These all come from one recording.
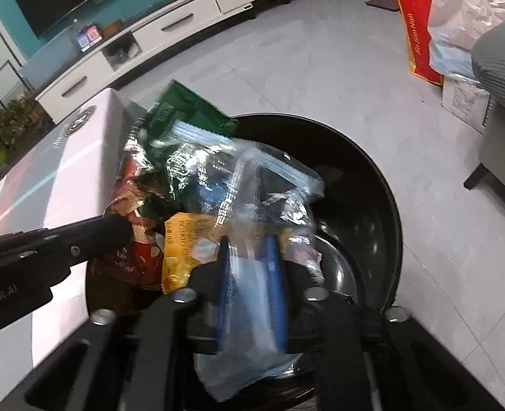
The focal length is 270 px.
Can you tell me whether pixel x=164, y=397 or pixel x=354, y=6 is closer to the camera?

Pixel x=164, y=397.

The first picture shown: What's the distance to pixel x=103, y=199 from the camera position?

Roughly 9.8 in.

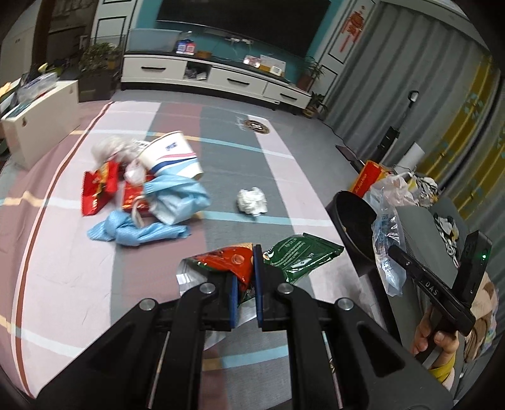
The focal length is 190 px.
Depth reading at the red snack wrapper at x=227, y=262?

Roughly 3.8 in.

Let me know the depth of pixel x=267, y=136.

Roughly 21.1 in.

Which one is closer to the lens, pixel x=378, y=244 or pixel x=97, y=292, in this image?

Pixel x=97, y=292.

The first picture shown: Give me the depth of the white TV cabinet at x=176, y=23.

Roughly 55.6 in.

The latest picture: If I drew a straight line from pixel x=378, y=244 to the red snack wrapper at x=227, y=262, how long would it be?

Roughly 9.1 in.

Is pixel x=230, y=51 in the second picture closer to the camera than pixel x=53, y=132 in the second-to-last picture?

No.

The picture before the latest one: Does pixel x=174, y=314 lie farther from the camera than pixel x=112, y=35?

No.

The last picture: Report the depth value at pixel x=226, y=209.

Roughly 12.2 in.

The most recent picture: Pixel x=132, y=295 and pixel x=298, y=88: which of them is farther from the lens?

Pixel x=298, y=88.

